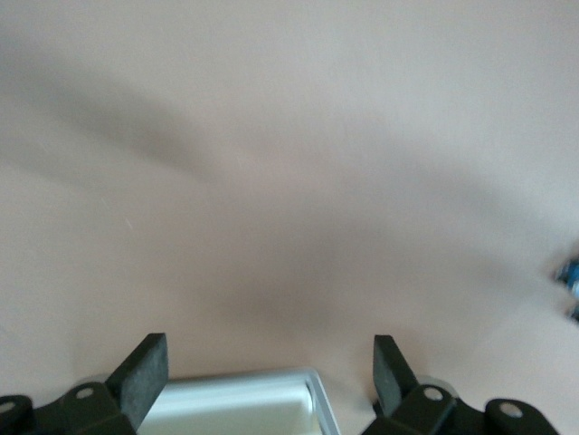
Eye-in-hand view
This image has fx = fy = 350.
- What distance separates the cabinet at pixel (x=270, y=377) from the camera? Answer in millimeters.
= 432
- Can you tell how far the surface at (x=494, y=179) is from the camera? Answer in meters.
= 0.368
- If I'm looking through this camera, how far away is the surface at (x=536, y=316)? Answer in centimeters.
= 51.6
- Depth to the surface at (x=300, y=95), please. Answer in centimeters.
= 28.0
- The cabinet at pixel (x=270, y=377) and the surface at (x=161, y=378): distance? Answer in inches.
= 12.5
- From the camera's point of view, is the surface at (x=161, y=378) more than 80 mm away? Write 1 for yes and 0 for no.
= 1
